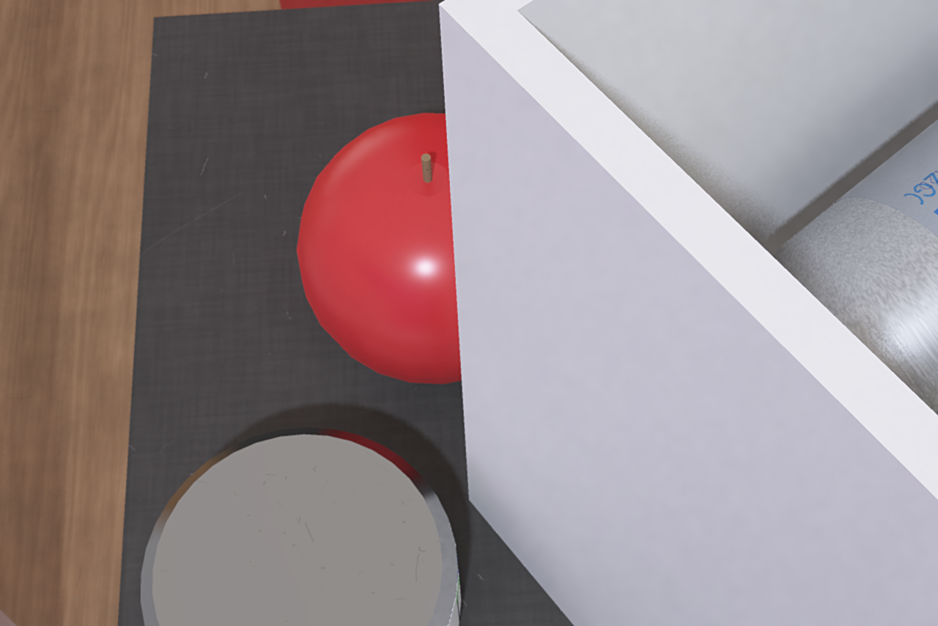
**Estimate the distance that separates the point at (388, 597) and the point at (475, 25). (Unit: cm) Tell me briefly.**
I get 19.0 centimetres.

**Is the point at (491, 347) nearer the camera than the point at (179, 27), or is it the reverse? Tell me briefly.**
The nearer one is the point at (491, 347).

**Is the point at (74, 577) located more distant from the camera compared to the point at (388, 597)? Write 1 for yes and 0 for no.**
1

**How far from the camera would you say the point at (475, 25) is? (Unit: cm) Tell me briefly.**
Depth: 23.6 centimetres.

